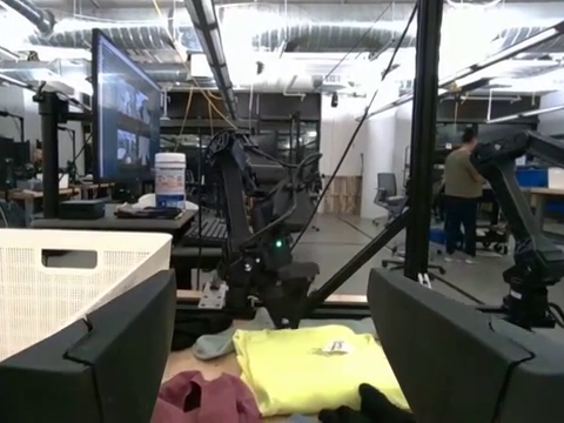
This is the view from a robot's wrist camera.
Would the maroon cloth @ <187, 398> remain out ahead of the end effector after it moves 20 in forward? No.
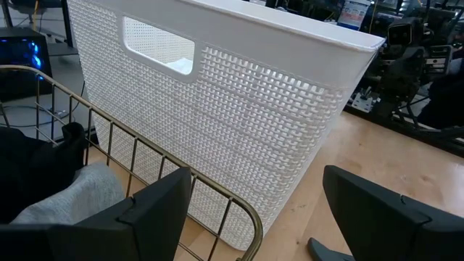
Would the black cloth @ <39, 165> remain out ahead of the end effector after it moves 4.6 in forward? No.
